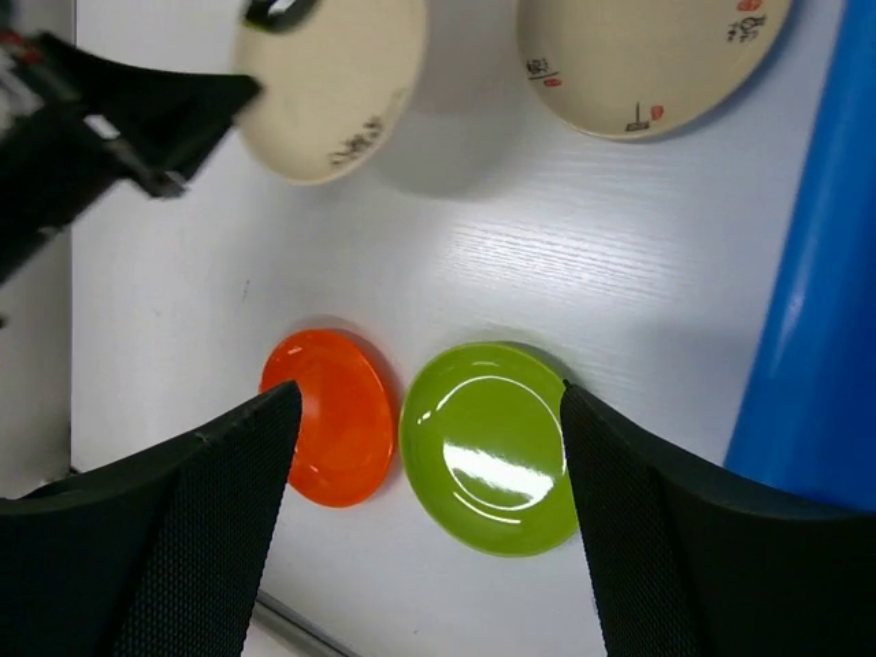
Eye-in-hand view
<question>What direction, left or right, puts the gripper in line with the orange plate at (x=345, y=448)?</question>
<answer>Left.</answer>
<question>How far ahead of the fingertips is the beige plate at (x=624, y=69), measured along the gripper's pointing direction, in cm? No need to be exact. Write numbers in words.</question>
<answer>Twenty-four centimetres.</answer>
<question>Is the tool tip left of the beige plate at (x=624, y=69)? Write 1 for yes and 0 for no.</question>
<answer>1</answer>
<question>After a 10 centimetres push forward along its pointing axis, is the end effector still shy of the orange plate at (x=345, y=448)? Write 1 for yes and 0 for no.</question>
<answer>1</answer>
